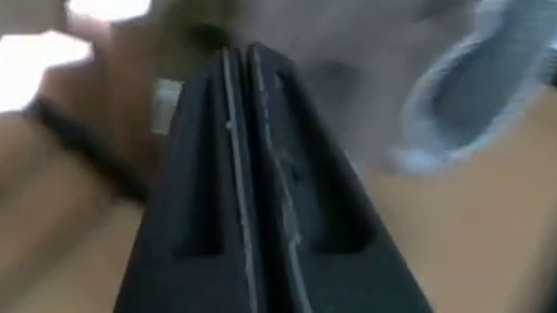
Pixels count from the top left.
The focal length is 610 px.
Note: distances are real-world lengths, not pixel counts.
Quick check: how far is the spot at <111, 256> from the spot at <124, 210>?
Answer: roughly 8.5 cm
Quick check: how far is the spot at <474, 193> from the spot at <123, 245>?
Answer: roughly 61.1 cm
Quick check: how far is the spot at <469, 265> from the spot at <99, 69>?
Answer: roughly 76.4 cm
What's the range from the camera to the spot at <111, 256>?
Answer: roughly 94.7 cm
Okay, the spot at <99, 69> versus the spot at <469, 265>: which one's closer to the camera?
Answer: the spot at <469, 265>
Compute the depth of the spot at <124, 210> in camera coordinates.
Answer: roughly 99.6 cm
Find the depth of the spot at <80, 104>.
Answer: roughly 110.0 cm
